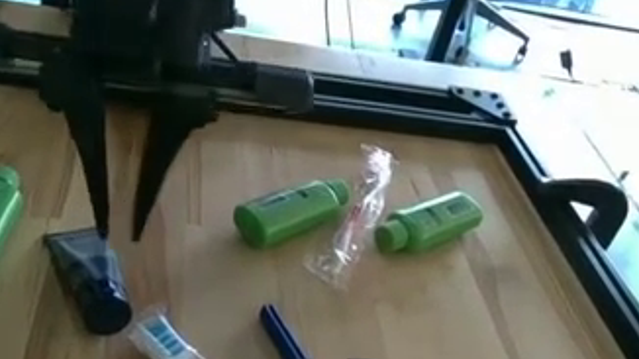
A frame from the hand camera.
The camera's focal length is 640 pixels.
Question: Splitting the photo down the middle, which half would be wrong to throw away if the tube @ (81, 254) is needed, left or right?
Options: left | right
Answer: left

Question: If the tube gets towed away from the middle of the image, which side goes last, left or right?
Options: left | right
Answer: right

